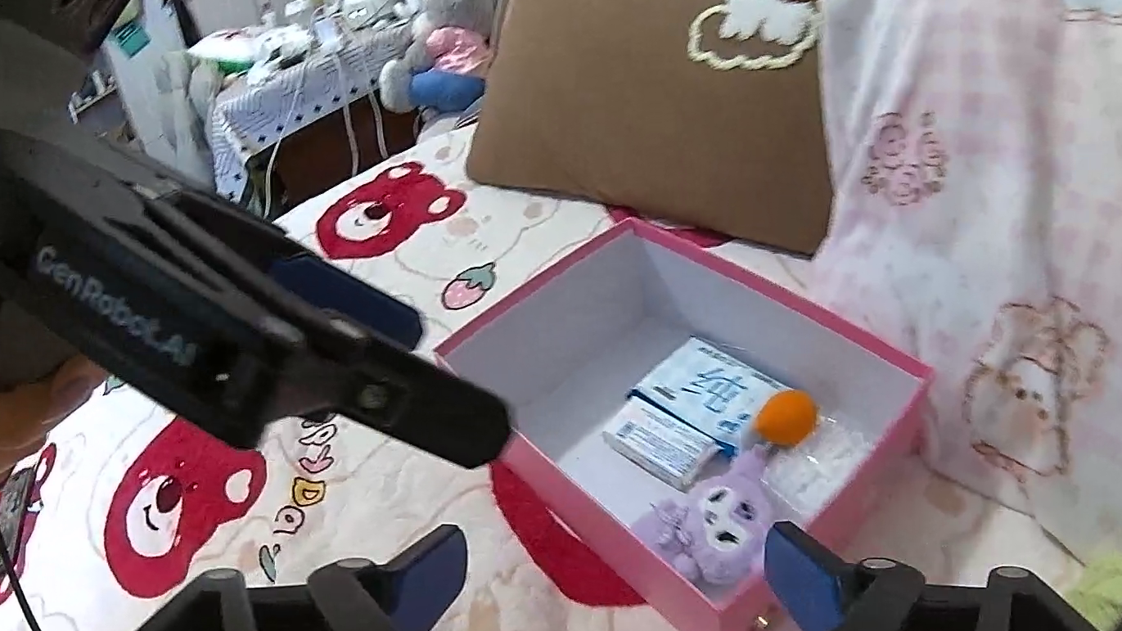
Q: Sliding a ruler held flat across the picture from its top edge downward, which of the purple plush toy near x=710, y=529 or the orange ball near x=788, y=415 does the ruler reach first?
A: The orange ball.
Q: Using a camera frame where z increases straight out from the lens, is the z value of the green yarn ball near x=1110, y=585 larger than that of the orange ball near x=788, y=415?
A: No.
